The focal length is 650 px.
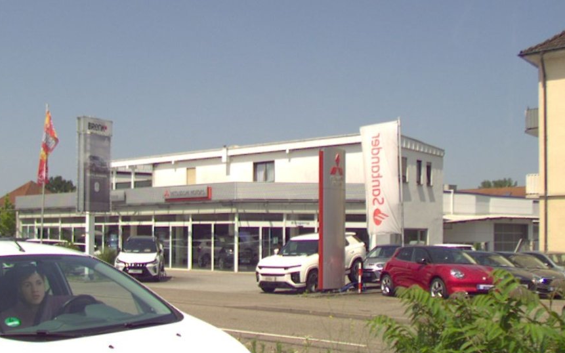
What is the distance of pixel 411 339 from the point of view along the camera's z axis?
446 inches

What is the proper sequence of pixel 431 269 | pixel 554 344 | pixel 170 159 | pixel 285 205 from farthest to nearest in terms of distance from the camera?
pixel 170 159, pixel 285 205, pixel 431 269, pixel 554 344

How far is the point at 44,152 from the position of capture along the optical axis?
26523 mm

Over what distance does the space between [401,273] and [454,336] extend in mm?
7767

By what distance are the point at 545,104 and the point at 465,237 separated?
18.6 m

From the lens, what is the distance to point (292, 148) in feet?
118

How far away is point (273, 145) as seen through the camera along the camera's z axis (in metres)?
36.7

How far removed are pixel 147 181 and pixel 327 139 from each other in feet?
63.9

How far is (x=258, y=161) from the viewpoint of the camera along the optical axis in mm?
37592

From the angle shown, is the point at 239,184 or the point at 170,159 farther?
the point at 170,159

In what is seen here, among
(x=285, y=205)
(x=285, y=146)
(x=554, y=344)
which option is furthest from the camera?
(x=285, y=146)

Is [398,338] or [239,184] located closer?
[398,338]

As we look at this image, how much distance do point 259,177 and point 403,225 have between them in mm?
15049

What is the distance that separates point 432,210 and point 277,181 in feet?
29.4

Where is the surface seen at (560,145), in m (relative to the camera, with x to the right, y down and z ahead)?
(11.30, -1.17, 28.73)

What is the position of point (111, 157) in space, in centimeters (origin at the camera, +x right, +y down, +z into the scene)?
(-718, -78, 2678)

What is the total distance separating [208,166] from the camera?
39.8m

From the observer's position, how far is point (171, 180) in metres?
41.7

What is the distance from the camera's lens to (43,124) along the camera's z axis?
2643 cm

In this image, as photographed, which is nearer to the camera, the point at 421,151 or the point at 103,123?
the point at 103,123

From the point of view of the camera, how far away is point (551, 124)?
95.1 feet

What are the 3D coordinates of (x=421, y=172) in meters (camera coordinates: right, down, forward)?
(7.53, -0.16, 37.54)

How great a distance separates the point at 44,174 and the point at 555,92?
21516 millimetres
